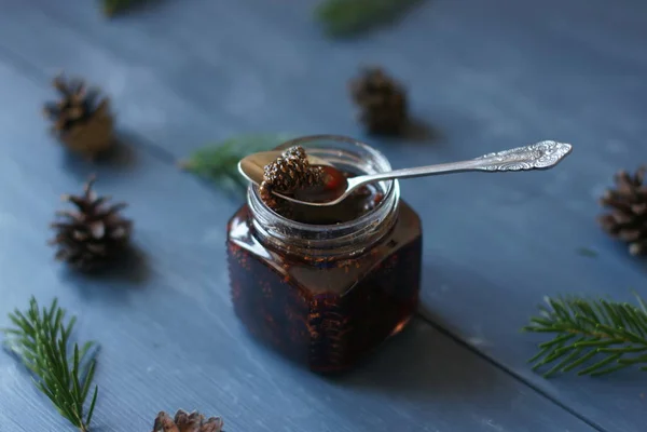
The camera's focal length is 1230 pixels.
Before I go further, how long is the silver spoon at pixel [481, 163] in cm? Answer in JSON.
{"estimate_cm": 11.9}

Quick one: is the small pine cone at pixel [91, 231] under 2.1 cm wide? Answer in JSON.
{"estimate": false}

Is the jar of dark jam at pixel [328, 265] more than 10 cm wide, edge to edge? Answer in JSON.
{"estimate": false}

Ignore everything else; how wide is the spruce sprig at pixel [229, 159] in cm? Answer in JSON.
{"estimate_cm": 2.5}

Which is closer: the jar of dark jam at pixel [328, 265], the spruce sprig at pixel [229, 159]? Answer in JSON.
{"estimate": "jar of dark jam"}

